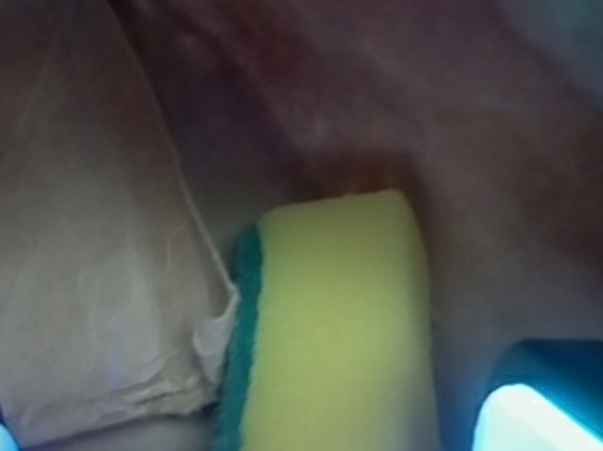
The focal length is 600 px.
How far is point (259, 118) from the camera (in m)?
0.122
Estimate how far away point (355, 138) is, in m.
0.109
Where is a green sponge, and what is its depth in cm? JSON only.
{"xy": [326, 377], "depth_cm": 8.5}
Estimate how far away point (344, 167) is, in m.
0.113
